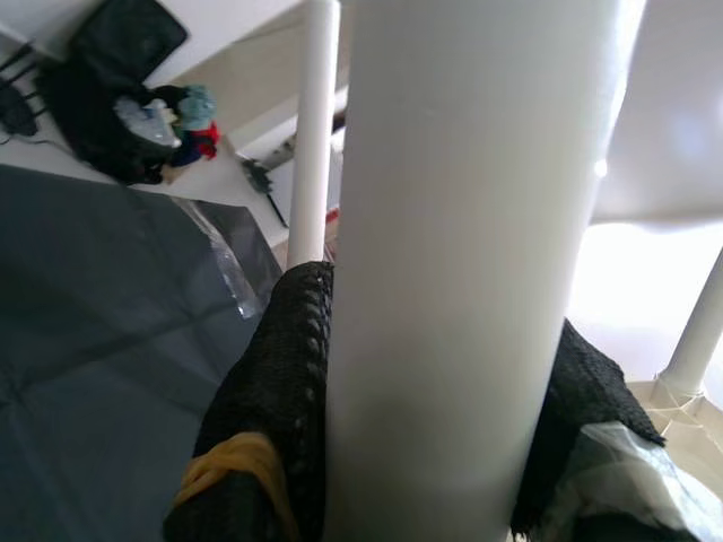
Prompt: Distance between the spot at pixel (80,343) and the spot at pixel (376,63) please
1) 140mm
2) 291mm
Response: 2

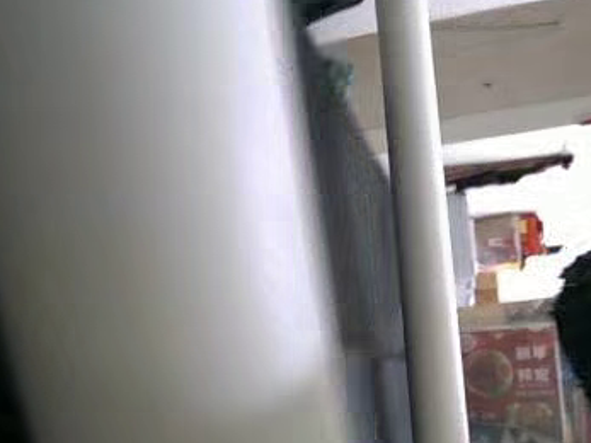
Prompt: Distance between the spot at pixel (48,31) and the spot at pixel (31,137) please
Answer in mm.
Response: 13mm.

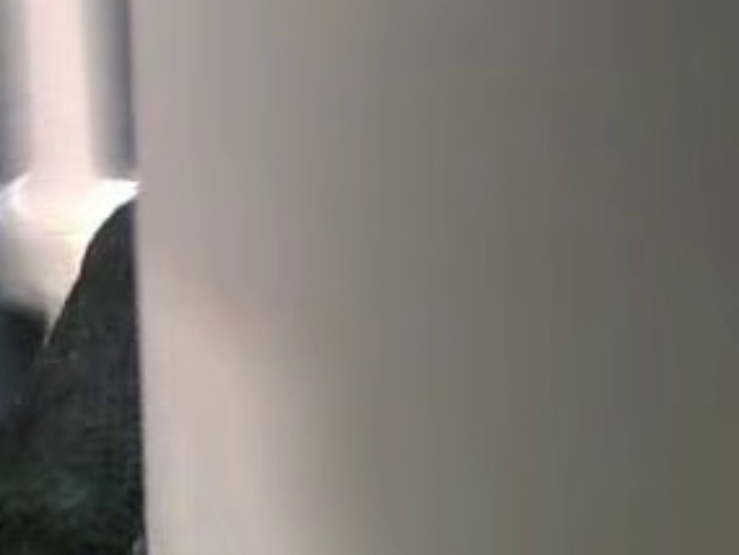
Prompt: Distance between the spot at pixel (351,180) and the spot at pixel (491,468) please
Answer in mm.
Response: 23mm.

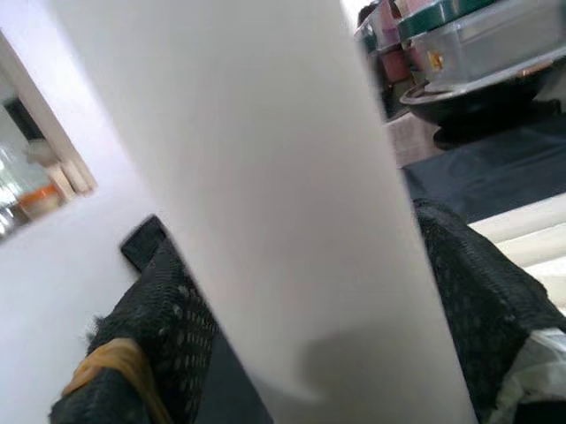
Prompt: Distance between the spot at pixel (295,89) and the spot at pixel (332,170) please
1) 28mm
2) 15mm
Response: 2

